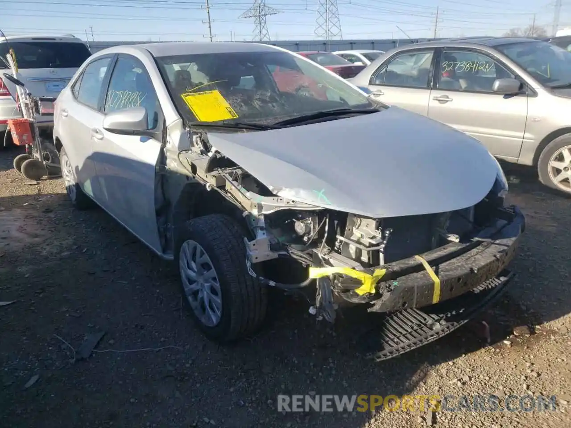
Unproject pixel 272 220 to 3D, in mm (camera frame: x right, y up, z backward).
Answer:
(-69, -35, -2604)

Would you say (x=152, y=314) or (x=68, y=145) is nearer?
(x=152, y=314)

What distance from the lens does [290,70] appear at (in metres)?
3.84

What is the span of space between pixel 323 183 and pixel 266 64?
1.76 metres

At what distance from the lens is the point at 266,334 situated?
3.00 m

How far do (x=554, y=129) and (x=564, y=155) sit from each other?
0.29 metres

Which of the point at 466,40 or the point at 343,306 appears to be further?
the point at 466,40

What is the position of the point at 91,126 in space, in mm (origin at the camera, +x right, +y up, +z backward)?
(-1646, 744, -4051)

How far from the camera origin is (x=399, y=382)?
2.58 meters

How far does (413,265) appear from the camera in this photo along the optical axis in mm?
2324

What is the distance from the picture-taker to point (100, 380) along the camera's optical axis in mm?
2701

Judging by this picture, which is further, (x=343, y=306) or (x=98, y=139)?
(x=98, y=139)

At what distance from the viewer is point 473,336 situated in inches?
114

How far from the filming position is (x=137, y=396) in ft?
8.43

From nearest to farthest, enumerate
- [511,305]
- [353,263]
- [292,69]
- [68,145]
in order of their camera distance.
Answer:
[353,263]
[511,305]
[292,69]
[68,145]

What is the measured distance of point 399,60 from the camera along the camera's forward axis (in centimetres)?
643

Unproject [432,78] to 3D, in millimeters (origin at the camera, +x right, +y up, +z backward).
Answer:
(1848, 1708, -5996)

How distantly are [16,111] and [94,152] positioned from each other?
4.80m

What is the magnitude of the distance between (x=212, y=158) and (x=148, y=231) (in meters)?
1.04

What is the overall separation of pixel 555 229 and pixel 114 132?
3823mm

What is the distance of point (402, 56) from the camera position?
6.42 meters

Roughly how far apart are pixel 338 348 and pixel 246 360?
56 cm

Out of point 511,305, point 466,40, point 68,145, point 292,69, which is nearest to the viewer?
point 511,305
